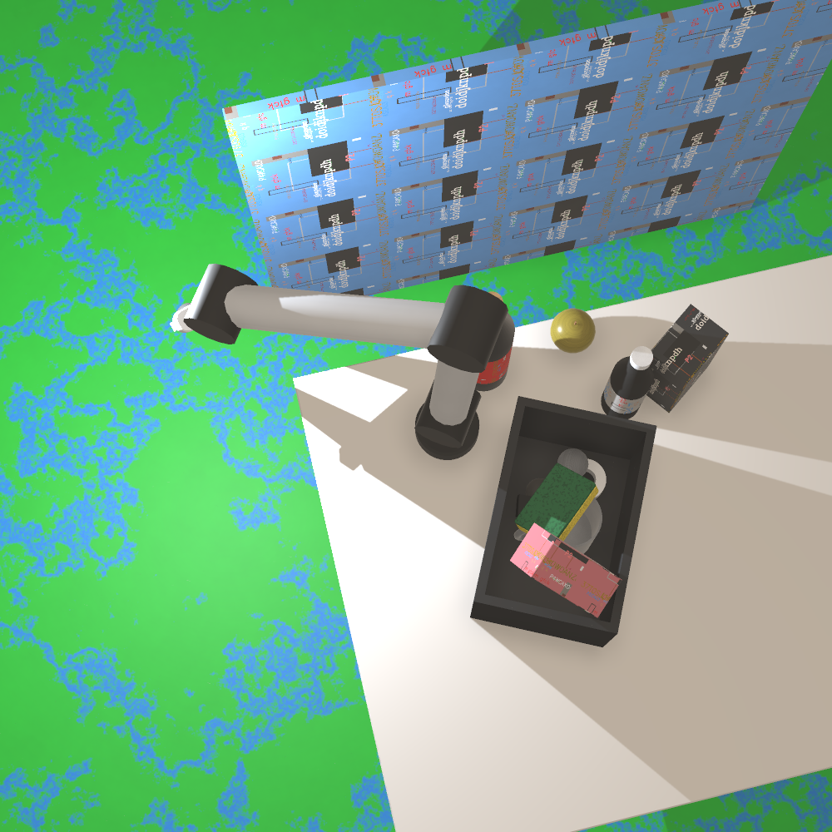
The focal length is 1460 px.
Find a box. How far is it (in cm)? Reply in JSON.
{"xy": [683, 356], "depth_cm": 209.3}
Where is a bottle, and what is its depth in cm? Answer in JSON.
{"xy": [628, 384], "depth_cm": 208.9}
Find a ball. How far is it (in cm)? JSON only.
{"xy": [574, 460], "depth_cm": 215.2}
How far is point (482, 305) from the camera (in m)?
1.723
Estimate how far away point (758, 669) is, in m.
2.140
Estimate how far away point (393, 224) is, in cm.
267.5
